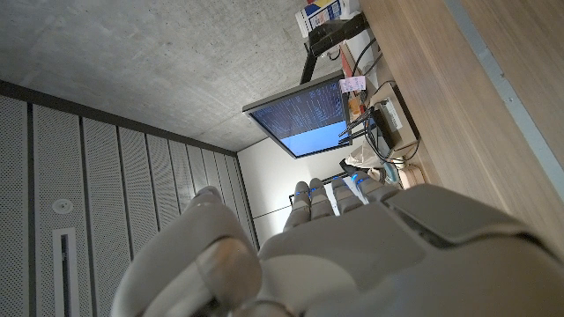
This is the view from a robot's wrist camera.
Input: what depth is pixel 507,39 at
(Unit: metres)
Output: 0.189 m.
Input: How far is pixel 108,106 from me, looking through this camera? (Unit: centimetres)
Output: 130.4 cm.
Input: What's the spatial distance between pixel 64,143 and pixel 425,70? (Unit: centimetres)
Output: 162.5 cm.
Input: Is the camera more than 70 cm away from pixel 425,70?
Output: No.
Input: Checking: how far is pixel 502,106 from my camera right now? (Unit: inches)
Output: 8.7 in.
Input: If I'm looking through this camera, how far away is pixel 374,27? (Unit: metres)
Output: 0.500 m.
